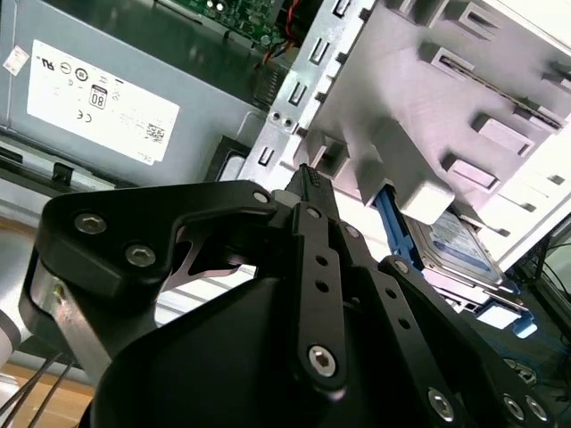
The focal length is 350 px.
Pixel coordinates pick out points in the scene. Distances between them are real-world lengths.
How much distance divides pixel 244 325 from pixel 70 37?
18.1 cm

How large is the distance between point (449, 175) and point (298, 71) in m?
0.26

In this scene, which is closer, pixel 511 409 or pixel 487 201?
pixel 511 409

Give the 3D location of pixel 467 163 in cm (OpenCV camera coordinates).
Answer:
(18.7, -4.9, 35.7)

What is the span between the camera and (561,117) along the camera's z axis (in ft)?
1.11

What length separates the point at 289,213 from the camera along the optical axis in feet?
0.40

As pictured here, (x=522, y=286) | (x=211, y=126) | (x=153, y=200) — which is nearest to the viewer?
(x=153, y=200)

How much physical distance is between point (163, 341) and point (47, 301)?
3.6 centimetres

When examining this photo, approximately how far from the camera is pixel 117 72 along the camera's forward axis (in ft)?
0.60

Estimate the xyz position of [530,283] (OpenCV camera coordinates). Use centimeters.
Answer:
(77.0, 22.5, 109.2)

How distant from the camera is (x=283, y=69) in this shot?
0.27 meters

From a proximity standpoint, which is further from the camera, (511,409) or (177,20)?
(177,20)

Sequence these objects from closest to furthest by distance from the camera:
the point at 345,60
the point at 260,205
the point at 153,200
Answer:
the point at 153,200 < the point at 260,205 < the point at 345,60

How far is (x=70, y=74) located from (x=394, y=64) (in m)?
0.26

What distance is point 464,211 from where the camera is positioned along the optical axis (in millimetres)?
368

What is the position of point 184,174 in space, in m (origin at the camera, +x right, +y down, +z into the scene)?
(-0.060, -0.023, 0.213)

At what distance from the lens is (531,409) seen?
0.255 feet

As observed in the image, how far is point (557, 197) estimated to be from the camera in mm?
392

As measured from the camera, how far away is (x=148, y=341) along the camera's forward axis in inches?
2.41

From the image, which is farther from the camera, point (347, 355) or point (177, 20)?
point (177, 20)

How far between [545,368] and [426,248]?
2.17 m

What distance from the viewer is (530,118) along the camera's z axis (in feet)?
1.03
